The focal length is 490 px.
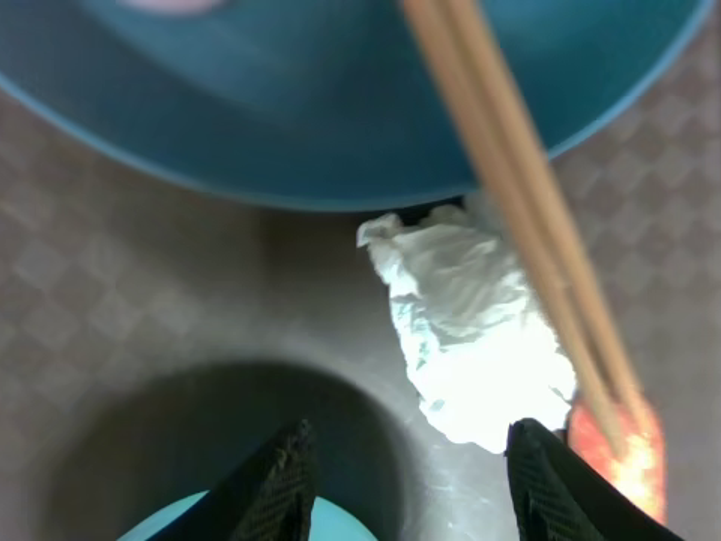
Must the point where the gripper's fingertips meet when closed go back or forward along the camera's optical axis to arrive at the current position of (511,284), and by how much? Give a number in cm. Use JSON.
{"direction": "forward", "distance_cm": 2.0}

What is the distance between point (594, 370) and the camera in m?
0.095

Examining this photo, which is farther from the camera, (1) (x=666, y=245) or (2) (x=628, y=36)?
(1) (x=666, y=245)

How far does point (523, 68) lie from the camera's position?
136 millimetres

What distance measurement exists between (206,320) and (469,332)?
0.082m

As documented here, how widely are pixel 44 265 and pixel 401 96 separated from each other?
11.7 centimetres

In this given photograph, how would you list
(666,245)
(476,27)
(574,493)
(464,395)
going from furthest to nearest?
(666,245) → (464,395) → (476,27) → (574,493)

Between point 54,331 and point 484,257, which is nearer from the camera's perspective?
point 484,257

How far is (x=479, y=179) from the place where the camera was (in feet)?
0.344

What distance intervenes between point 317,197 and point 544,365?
7.6cm

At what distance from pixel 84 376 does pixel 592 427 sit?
0.511ft

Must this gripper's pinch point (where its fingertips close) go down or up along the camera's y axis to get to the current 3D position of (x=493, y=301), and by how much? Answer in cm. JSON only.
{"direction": "up", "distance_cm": 2.6}

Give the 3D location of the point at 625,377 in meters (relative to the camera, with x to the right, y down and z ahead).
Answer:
(0.054, 0.022, 0.094)

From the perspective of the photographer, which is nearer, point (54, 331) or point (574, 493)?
point (574, 493)

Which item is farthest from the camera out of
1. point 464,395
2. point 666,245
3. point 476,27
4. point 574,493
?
point 666,245

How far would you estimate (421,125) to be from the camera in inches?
5.56

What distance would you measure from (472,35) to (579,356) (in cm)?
7.2

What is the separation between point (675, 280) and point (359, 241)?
0.373 ft

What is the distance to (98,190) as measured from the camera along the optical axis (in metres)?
0.151

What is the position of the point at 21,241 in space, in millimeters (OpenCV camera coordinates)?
(-98, -9, 151)

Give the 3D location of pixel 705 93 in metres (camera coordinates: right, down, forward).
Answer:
(0.120, -0.062, 0.158)

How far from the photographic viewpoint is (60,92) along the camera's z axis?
10.5cm

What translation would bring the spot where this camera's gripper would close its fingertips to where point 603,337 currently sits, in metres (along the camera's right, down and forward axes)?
(0.041, -0.020, 0.000)

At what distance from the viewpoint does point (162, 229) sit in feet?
0.501

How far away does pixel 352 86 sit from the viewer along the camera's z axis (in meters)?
0.148

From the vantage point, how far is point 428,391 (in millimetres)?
148

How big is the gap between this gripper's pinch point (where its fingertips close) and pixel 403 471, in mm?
75
